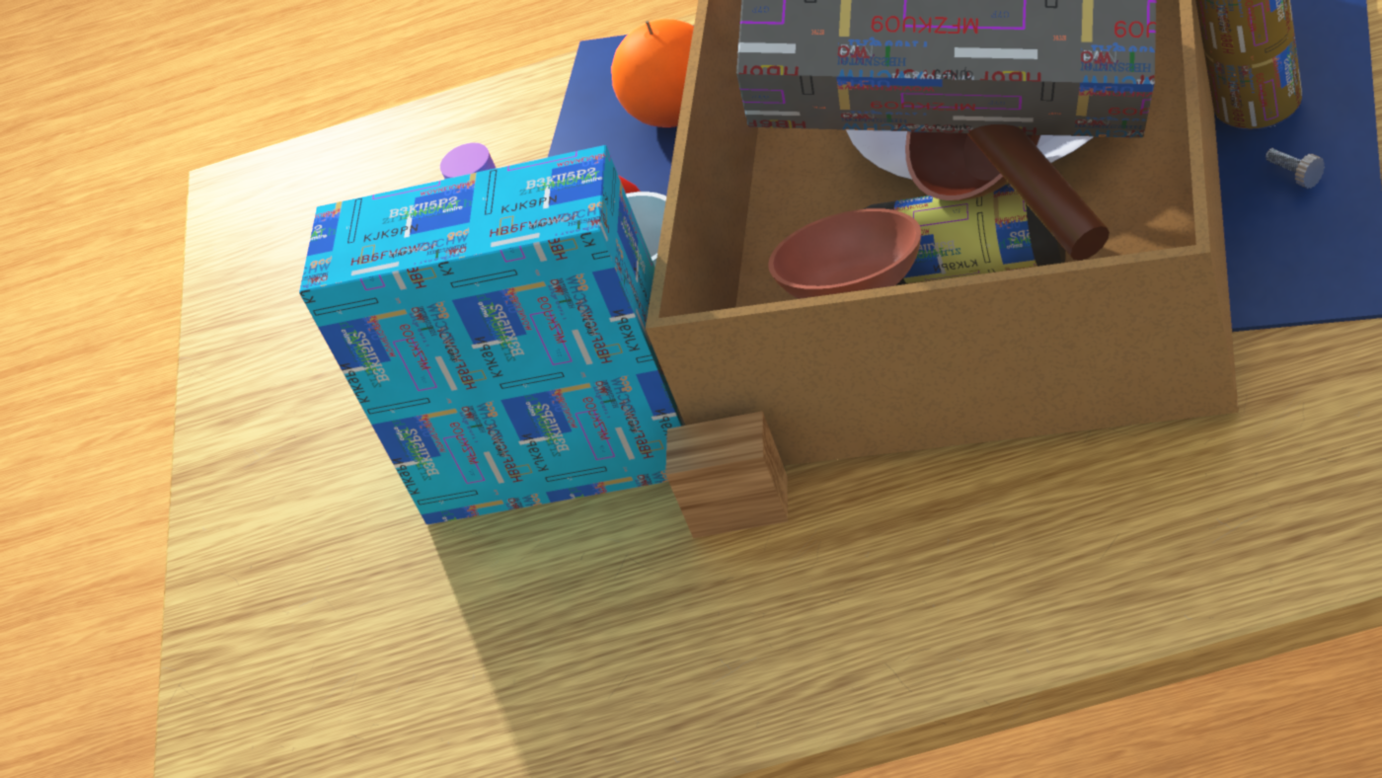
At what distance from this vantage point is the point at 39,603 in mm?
2361

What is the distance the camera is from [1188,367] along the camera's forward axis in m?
1.247

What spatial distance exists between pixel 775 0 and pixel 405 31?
1680 mm

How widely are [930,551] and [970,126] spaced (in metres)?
0.243

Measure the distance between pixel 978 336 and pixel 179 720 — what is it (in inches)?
19.73

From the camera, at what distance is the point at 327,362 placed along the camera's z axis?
1518 millimetres

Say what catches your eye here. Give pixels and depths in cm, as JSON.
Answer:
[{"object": "bowl", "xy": [847, 253], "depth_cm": 136.8}, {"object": "box", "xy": [949, 65], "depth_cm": 126.1}]

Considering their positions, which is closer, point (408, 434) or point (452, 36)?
point (408, 434)

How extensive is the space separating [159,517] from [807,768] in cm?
134.2

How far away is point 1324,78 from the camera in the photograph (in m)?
1.433

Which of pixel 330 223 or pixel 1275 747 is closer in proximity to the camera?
pixel 330 223

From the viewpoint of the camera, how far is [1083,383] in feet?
4.145

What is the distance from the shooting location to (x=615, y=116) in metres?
1.609

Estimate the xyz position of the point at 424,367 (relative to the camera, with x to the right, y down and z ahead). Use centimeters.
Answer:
(-14.6, -1.2, 129.4)

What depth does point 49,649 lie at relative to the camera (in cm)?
231.1

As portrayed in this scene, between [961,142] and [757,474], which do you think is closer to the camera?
[757,474]

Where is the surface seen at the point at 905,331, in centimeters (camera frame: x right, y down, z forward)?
(11.4, -3.1, 124.8)

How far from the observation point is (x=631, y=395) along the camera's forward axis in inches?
51.42
